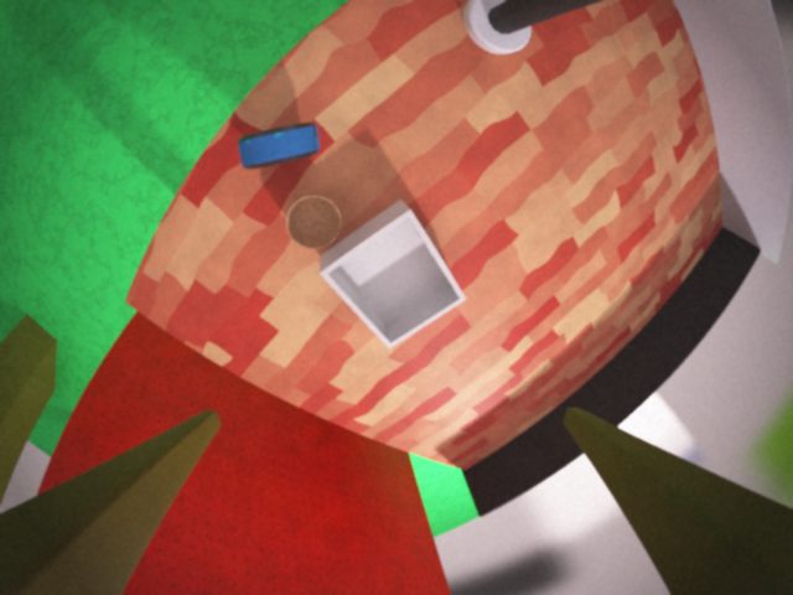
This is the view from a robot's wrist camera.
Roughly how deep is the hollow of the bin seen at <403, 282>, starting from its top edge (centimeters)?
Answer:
4 cm.
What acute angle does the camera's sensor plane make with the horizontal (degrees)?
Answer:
34 deg.
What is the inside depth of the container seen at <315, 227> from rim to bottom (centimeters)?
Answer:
3 cm.
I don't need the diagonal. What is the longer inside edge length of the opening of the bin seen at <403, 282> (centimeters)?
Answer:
14 cm.
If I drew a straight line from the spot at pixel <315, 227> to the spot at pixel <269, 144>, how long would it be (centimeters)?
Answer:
14 cm.
